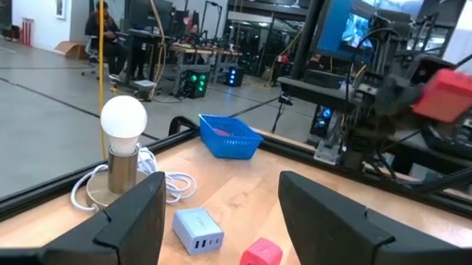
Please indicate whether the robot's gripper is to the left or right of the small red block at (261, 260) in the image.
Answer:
Left.
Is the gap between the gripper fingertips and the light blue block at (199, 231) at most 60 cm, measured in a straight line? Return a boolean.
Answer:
True
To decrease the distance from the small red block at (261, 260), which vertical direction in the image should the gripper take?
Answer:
Down.
